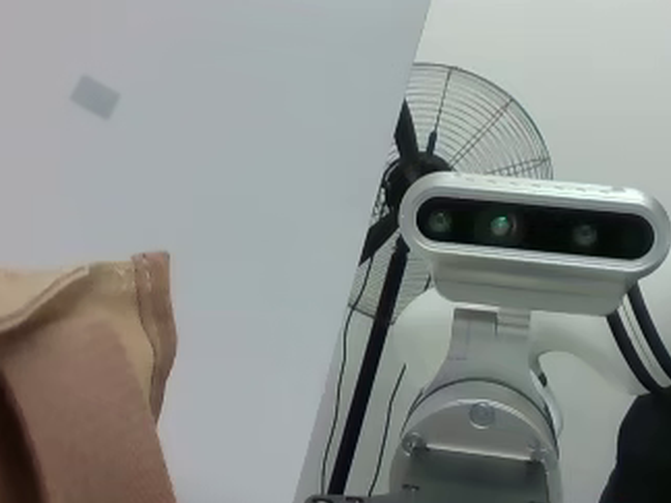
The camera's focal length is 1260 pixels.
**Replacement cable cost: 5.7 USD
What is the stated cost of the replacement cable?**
5.7 USD.

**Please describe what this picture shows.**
The picture shows a pale flat surface with a brown and tan fabric-like item on it, beside a white robotic device with a camera module and a fan standing behind it.

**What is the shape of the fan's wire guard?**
Round.

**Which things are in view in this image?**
In view are a fan, a white device with a camera module, a pale flat surface and a brown and tan fabric-like item.

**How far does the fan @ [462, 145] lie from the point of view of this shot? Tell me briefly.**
Somewhere near 2.80 m.

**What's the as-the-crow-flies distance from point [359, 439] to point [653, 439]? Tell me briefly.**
About 1.93 m, straight-line.

